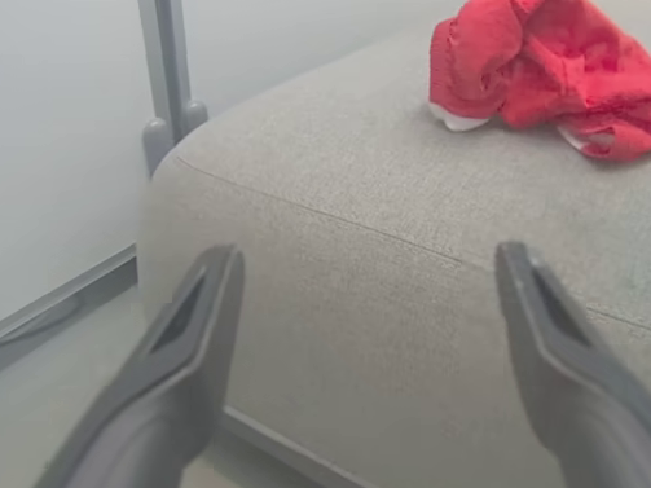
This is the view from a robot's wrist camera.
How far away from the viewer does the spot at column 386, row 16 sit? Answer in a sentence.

It's about 117.4 cm away.

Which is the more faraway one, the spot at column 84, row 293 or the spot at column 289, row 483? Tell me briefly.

The spot at column 84, row 293, by depth.

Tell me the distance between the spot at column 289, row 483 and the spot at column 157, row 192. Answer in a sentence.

It comes to 31.5 cm.

